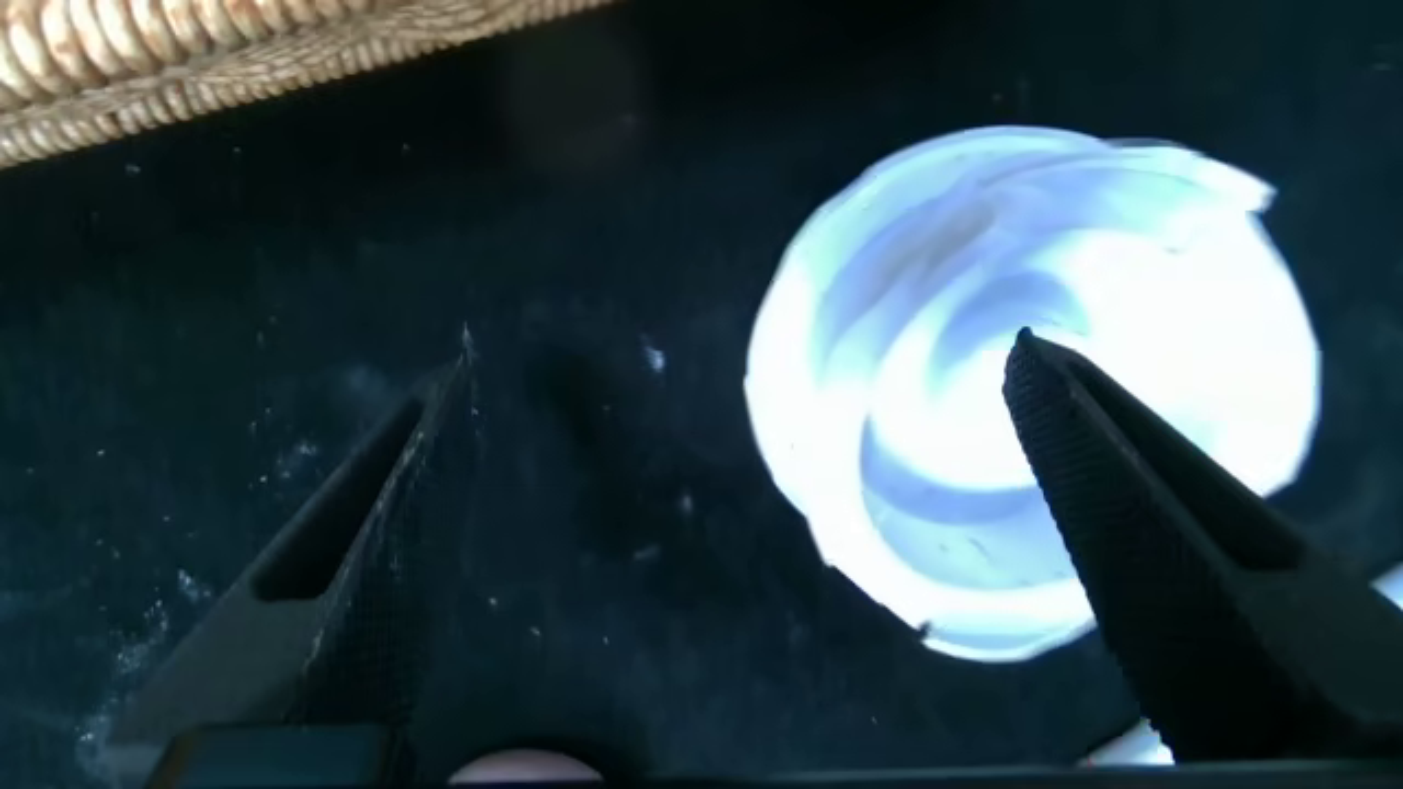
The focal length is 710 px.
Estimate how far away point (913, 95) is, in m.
0.139
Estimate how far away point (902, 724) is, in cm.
20.3
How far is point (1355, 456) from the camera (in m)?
0.182
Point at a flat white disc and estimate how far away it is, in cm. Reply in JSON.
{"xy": [932, 395], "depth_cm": 13.5}
